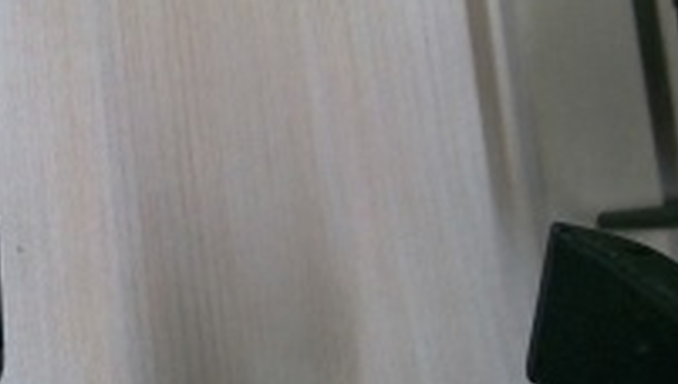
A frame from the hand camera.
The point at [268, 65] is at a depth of 15.6 cm.
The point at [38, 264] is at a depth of 14.2 cm.
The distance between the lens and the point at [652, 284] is 7.9 cm.
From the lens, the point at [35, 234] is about 14.3 cm away.
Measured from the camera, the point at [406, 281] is 15.7 cm away.
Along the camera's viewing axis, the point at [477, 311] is 15.9 cm out.
